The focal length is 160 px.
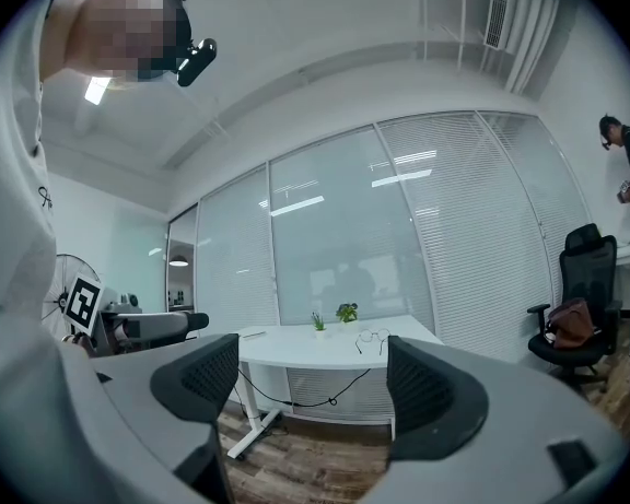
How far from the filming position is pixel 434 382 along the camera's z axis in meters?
0.045

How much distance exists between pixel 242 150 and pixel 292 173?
915 millimetres

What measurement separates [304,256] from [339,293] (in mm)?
376

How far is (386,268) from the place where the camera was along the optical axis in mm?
1038

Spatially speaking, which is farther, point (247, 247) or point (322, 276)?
point (247, 247)

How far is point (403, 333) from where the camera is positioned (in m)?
0.623

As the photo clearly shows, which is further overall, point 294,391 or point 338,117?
point 338,117

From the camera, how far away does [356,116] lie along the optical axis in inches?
51.50

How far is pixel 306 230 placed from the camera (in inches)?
49.88

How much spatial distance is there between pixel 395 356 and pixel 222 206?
2013mm

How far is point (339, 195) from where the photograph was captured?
48.40 inches

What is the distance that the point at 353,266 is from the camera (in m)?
1.110

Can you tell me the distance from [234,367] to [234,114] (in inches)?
116.68

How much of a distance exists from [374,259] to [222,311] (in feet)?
4.715

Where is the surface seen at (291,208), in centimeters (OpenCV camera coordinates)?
(-19.5, -36.6, 134.7)

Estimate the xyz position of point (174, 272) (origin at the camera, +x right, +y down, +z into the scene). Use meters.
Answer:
(-2.023, 0.290, 1.925)

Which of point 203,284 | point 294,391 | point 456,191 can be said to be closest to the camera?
point 456,191

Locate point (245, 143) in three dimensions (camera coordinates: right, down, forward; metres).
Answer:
(-0.842, -1.342, 1.736)

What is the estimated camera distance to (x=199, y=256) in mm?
1662

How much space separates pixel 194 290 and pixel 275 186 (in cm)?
145.9

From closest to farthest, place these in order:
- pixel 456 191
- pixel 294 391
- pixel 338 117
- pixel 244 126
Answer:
pixel 456 191, pixel 294 391, pixel 338 117, pixel 244 126

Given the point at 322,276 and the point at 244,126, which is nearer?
the point at 322,276

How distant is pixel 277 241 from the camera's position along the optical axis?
52.60 inches
